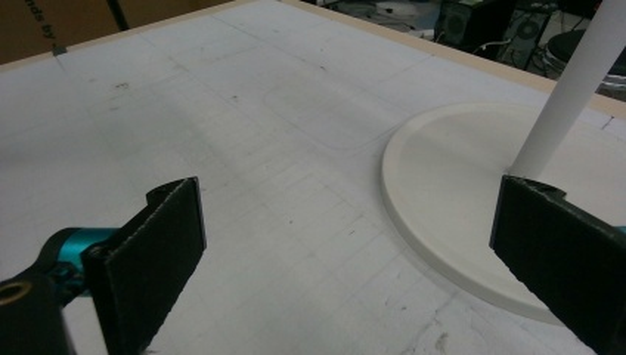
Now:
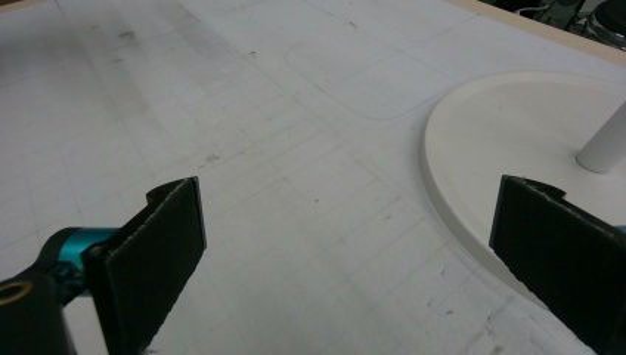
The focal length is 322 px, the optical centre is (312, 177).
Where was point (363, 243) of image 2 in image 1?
[331, 255]
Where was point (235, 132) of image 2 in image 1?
[219, 167]
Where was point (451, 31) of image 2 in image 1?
[408, 71]
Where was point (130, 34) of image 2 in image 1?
[125, 85]
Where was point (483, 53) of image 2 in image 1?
[436, 89]
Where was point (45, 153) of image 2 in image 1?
[48, 193]
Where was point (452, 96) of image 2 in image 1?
[406, 127]
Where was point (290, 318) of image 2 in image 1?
[267, 322]
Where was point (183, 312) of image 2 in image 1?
[175, 323]
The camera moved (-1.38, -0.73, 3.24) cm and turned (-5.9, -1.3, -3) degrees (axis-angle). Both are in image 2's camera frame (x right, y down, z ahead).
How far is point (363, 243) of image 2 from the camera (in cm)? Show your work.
Match in image 1: (331, 255)
Lens distortion: small
Corrected for the turn = (331, 255) rotated by (5.9, 1.3, 3) degrees = (335, 222)
Disparity in x = 335 - 363 = -28 px
Pixels from centre = 335 - 312 = 23 px
Depth = (focal length * move right - pixels from centre * move ahead) / disparity = (322 * (-1.38) - 23 * 3.24) / (-28) = (-444.36 - 74.52) / (-28) = -518.88 / (-28) = 18.5 cm
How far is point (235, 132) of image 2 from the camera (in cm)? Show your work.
Match in image 1: (219, 167)
Lens distortion: small
Corrected for the turn = (219, 167) rotated by (5.9, 1.3, 3) degrees = (228, 129)
Disparity in x = 228 - 235 = -7 px, too small to triangulate
Depth by eye: about 24.4 cm
